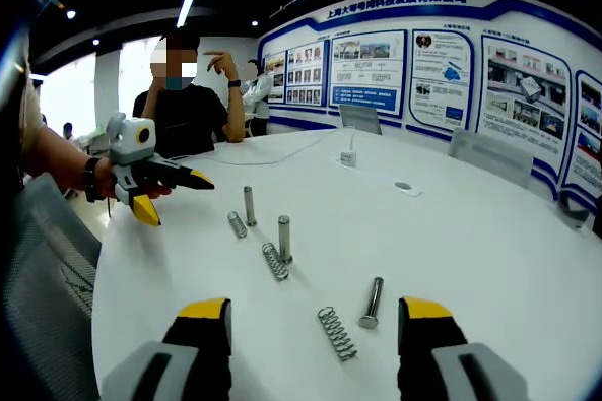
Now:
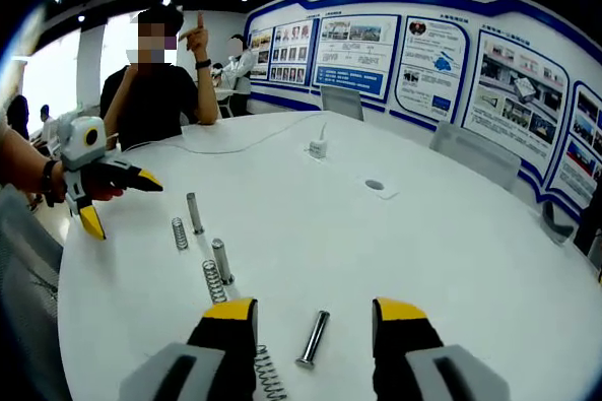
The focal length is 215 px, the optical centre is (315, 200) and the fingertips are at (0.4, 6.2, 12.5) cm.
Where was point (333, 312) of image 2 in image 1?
[386, 280]
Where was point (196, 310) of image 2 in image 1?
[257, 287]
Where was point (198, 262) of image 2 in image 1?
[256, 247]
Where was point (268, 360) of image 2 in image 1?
[337, 319]
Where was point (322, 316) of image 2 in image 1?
[378, 281]
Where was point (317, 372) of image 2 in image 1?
[379, 331]
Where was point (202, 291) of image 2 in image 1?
[263, 271]
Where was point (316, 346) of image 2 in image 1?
[377, 306]
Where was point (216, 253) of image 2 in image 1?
[282, 230]
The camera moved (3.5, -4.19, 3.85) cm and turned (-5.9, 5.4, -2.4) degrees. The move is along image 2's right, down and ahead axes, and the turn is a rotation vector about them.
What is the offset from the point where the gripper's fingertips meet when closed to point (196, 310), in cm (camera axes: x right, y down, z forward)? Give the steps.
In image 1: (257, 287)
Lens distortion: too large to triangulate
Estimated depth ≈ 16.4 cm
Right of the camera ≈ -11.5 cm
Down from the camera ≈ 10.6 cm
From the fingertips = (right, down, depth) − fingertips = (-11.5, 10.6, 16.4) − (0.4, 6.2, 12.5) = (-11.9, 4.4, 3.9) cm
Is that point where the fingertips would close? no
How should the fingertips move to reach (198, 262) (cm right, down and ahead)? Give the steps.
In image 1: (256, 247)
Lens distortion: too large to triangulate
Estimated depth ≈ 21.3 cm
Right of the camera ≈ -13.5 cm
Down from the camera ≈ 7.1 cm
From the fingertips = (right, down, depth) − fingertips = (-13.5, 7.1, 21.3) − (0.4, 6.2, 12.5) = (-13.9, 0.9, 8.8) cm
Is that point where the fingertips would close? no
